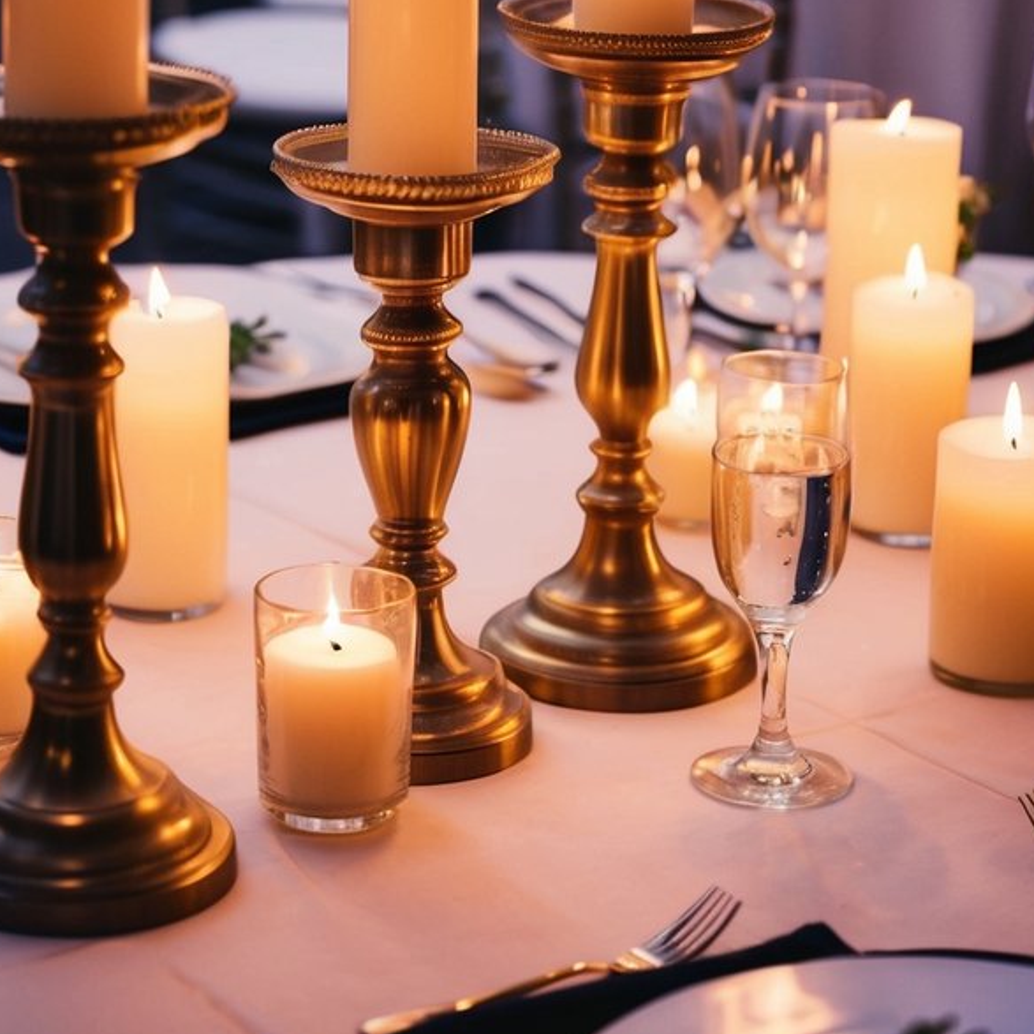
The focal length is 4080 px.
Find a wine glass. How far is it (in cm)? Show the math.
Location: (775, 550)
Edge pixels: (768, 807), (781, 349)
Span in the image = √((781 - 768)² + (807 - 349)²) = 458 px
Actual span ≈ 16.6 cm
Depth = focal length × actual span / span in the image = 4080 × 16.6 / 458 = 147.9 cm
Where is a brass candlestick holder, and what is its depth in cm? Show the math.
Location: (74, 747)
Edge pixels: (74, 124), (74, 934)
Span in the image = 934 - 124 = 810 px
Actual span ≈ 27.1 cm
Depth = focal length × actual span / span in the image = 4080 × 27.1 / 810 = 136.5 cm
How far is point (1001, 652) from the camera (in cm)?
157.5
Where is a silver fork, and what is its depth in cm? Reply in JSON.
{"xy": [626, 962], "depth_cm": 133.3}
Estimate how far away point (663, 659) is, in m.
1.567
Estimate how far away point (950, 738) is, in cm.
153.7
